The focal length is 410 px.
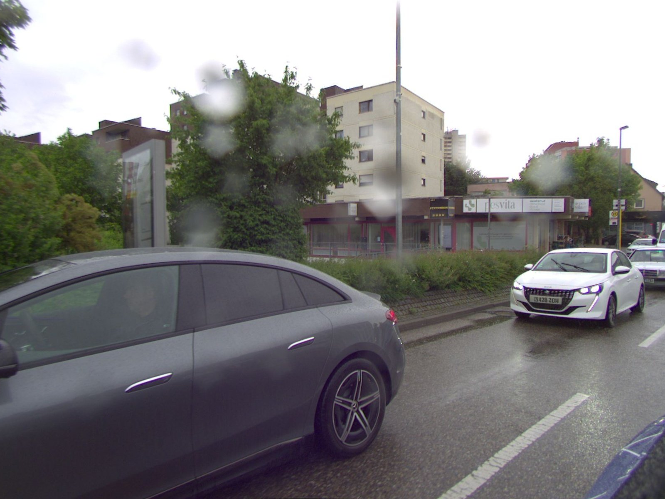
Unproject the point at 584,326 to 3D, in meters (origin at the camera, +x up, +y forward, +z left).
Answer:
(-1.34, 7.84, -4.54)

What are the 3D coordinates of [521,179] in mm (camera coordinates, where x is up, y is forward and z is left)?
(8045, 50828, -22374)

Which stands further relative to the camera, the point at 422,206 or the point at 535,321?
the point at 422,206

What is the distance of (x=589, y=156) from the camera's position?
48093 mm

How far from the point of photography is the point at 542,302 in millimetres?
8163

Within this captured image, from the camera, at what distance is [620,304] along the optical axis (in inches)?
322

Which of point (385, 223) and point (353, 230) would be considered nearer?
point (385, 223)

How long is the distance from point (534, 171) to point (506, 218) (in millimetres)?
26500

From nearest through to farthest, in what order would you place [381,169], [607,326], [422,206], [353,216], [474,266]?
[607,326]
[474,266]
[422,206]
[353,216]
[381,169]

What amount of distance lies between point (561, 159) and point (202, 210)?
5029 centimetres

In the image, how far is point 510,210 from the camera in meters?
26.1

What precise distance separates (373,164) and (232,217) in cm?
3957

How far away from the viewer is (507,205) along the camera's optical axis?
25924 mm

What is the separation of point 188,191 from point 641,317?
369 inches

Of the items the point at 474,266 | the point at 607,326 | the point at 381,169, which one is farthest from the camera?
the point at 381,169

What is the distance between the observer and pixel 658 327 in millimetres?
7831

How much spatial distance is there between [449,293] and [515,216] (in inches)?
780

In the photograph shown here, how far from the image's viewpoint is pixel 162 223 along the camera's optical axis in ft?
18.8

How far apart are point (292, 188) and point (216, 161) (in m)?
2.05

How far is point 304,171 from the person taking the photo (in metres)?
8.64

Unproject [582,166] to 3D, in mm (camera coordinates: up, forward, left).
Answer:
(8883, 47714, -27589)

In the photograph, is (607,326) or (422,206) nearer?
(607,326)

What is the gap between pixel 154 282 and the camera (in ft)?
8.29
